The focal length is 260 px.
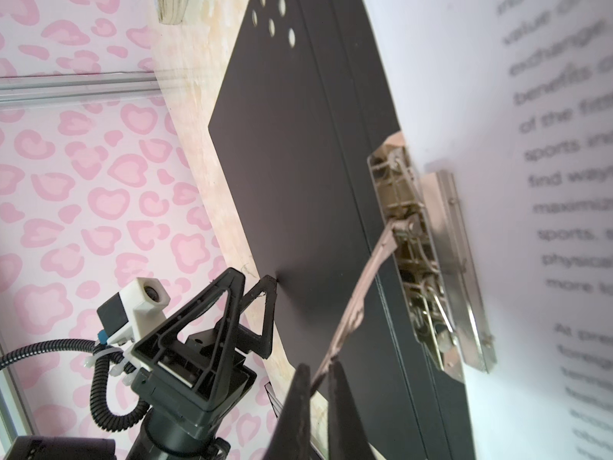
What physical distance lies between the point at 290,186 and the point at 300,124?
46 millimetres

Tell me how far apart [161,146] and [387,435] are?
2.233 feet

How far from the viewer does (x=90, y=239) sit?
0.547m

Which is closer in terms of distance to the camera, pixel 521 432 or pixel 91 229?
pixel 521 432

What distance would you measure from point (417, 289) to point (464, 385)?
41 millimetres

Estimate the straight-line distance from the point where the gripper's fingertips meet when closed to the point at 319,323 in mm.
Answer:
127

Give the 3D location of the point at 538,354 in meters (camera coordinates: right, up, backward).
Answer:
(0.072, -0.036, -0.077)

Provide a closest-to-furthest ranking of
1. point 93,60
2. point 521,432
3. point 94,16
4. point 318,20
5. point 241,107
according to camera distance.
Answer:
point 521,432, point 318,20, point 241,107, point 94,16, point 93,60

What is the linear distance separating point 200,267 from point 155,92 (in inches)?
15.86

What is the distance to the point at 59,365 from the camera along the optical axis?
1.634 feet

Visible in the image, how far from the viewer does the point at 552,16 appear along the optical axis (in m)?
0.053

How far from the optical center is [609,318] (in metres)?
0.060

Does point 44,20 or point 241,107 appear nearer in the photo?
point 241,107

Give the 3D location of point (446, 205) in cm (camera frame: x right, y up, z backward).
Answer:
(4.8, 0.8, -8.7)

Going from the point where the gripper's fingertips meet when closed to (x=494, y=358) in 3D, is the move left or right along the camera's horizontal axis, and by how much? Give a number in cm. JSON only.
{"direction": "right", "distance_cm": 6.5}

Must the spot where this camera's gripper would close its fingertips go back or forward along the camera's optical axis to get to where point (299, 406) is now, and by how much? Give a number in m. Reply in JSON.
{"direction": "back", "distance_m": 0.023}

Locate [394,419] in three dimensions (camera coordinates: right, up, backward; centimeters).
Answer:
(5.7, -11.5, -16.4)

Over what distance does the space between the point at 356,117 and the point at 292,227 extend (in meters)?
0.108

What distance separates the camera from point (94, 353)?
0.233 m

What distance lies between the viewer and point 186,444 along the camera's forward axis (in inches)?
7.87

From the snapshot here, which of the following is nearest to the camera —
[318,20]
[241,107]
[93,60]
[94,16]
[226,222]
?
[318,20]

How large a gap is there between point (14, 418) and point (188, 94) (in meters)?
0.561

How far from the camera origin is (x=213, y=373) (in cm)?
17.5

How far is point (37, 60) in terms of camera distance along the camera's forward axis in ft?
1.629

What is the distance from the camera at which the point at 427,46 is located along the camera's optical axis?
0.254 ft

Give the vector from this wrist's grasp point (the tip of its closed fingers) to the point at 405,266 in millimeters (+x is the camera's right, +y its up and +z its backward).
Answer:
(42, 35, -20)
